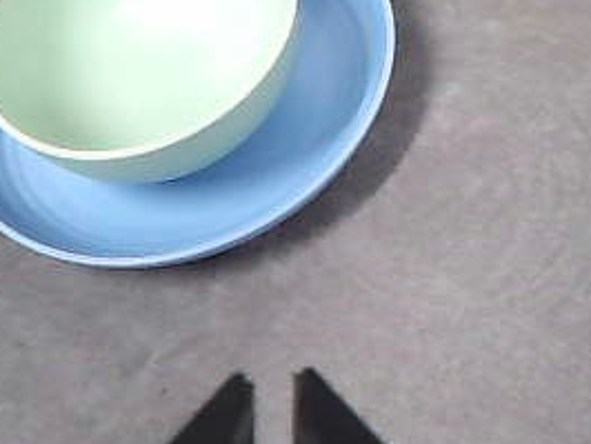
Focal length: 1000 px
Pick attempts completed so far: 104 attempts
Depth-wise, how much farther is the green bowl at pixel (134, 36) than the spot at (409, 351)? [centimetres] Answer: 8.2
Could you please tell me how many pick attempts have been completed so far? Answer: So far, 104 pick attempts have been completed.
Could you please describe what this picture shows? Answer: A pale green bowl sits on a blue plate on a grayish surface, with the dark tips of a gripper visible at the bottom edge.
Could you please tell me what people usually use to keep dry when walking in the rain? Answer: People usually use an umbrella or a raincoat to keep dry in the rain.
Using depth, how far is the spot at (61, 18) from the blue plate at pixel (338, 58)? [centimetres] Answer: 12.3
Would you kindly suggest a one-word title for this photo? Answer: Tableware
